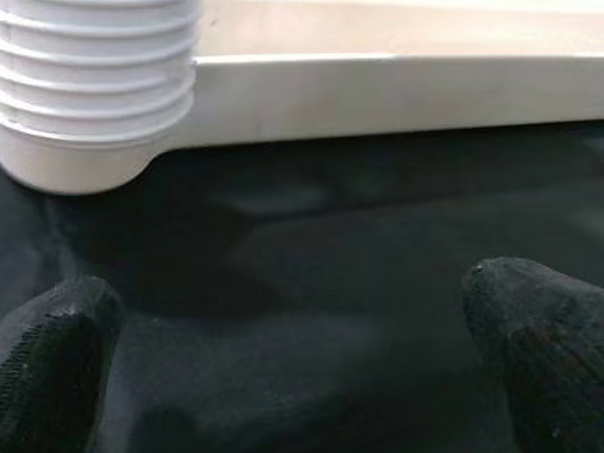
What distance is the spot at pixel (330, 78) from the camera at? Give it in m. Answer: 0.206
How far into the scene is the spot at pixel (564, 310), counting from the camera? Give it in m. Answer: 0.077
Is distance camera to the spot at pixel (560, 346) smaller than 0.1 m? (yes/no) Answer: yes
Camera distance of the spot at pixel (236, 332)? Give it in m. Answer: 0.157
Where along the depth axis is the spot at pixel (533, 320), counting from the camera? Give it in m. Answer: 0.081
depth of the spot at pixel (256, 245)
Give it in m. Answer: 0.184
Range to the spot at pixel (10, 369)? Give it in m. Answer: 0.065
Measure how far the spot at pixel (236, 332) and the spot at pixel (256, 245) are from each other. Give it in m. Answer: 0.036
